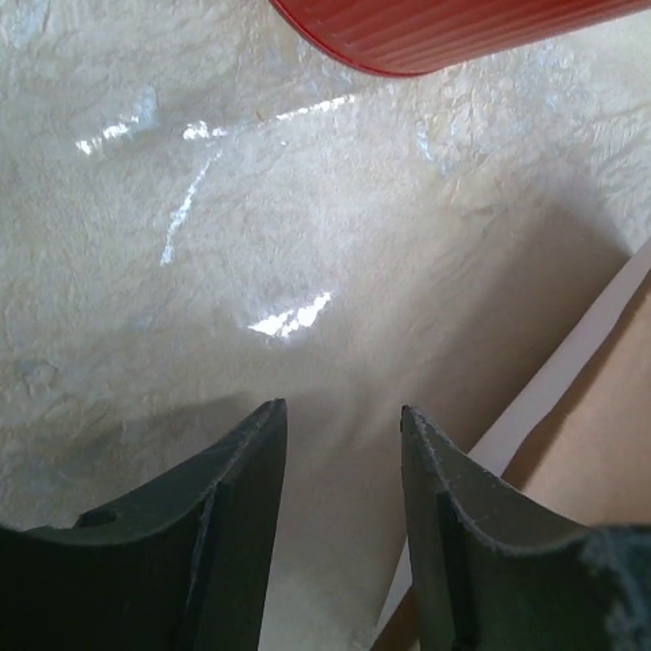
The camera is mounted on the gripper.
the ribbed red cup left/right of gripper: right
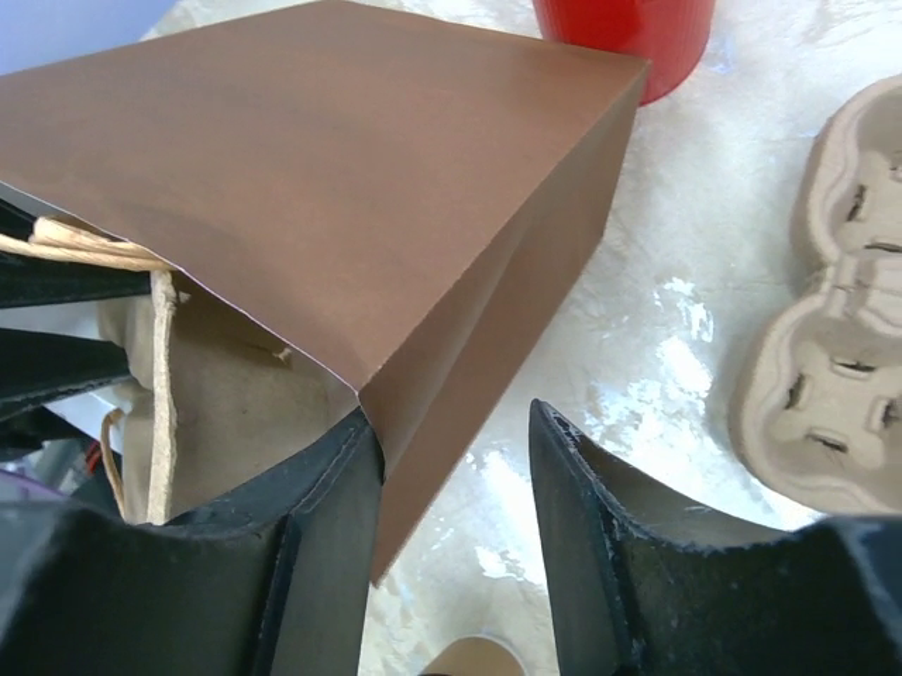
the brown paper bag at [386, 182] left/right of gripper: left
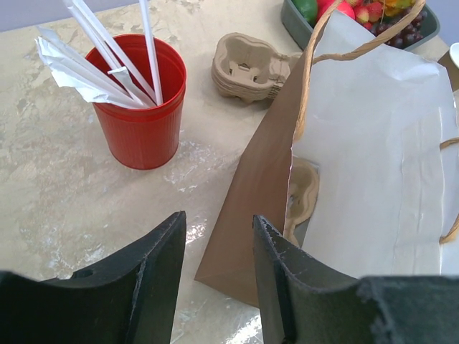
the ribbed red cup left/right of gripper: left
